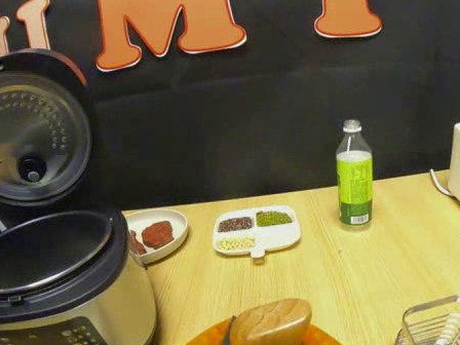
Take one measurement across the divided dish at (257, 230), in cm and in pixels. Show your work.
Real span ≈ 16.7 cm
Edges: (213, 239), (300, 227)
Span in the image = √((300 - 213)² + (239 - 227)²) = 88 px
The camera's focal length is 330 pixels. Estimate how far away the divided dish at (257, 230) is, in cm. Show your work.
Depth = focal length · real span / span in the image = 330 · 16.7 / 88 = 62.6 cm
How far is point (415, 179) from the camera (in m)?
0.762
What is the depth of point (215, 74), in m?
0.729
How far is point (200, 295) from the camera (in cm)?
45.6
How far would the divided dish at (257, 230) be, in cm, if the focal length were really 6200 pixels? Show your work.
Depth = focal length · real span / span in the image = 6200 · 16.7 / 88 = 1176.6 cm
